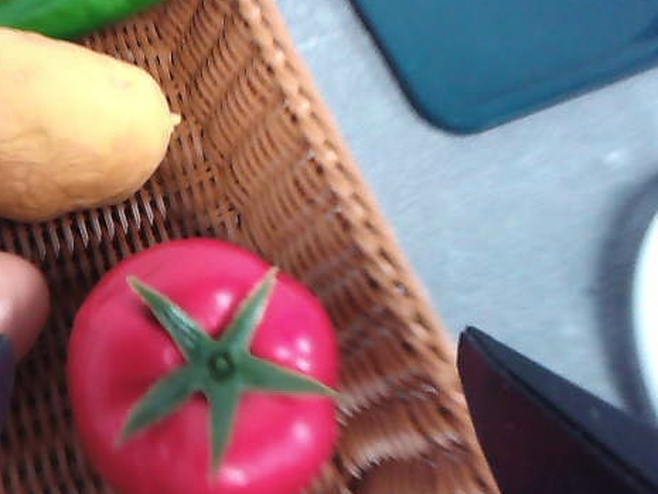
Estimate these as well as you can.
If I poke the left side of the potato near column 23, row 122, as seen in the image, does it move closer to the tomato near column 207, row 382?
Yes
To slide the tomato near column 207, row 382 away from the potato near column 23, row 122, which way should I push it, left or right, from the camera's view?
Right
